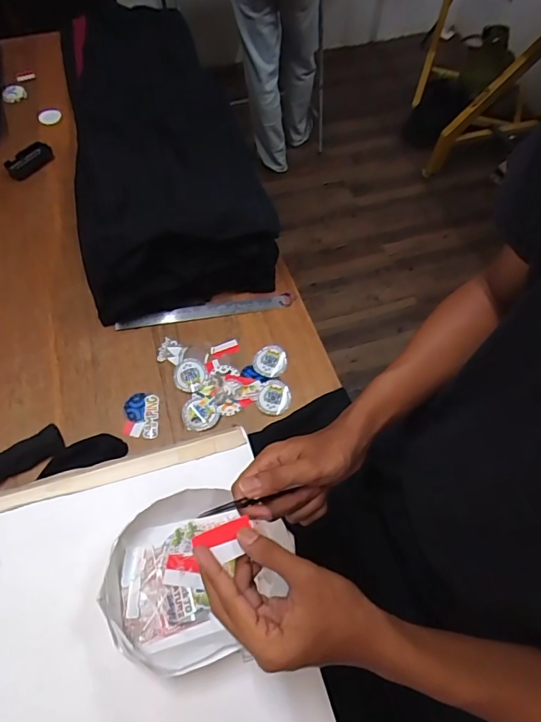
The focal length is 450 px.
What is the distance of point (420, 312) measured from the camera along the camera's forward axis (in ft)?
6.151

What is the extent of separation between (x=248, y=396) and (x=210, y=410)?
71 millimetres

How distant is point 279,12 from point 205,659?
2023mm

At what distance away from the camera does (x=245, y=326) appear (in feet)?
2.797

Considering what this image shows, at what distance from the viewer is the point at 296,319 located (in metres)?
0.874

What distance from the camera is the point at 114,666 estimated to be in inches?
17.97

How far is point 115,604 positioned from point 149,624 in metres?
0.044

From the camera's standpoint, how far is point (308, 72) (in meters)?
2.028

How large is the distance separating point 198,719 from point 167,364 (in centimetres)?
52.3

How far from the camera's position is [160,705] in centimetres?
44.1

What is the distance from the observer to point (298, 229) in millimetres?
2070

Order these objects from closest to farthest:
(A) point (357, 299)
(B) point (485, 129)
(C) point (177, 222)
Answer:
(C) point (177, 222), (A) point (357, 299), (B) point (485, 129)

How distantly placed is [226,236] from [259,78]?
1.402 metres

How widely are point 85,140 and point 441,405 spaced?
105.1 cm

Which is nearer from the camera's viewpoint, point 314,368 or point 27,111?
point 314,368

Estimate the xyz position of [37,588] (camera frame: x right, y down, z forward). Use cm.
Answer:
(-25.4, 24.7, 48.9)

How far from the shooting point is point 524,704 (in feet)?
1.049

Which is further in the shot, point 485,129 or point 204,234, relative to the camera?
point 485,129

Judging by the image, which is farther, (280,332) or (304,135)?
(304,135)

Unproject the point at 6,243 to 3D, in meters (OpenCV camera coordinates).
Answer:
(-0.546, -0.242, 0.929)

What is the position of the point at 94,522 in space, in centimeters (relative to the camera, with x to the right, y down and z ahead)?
(-20.6, 18.8, 52.3)

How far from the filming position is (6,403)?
30.01 inches

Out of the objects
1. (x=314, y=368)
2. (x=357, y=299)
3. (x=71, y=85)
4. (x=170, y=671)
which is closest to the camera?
(x=170, y=671)
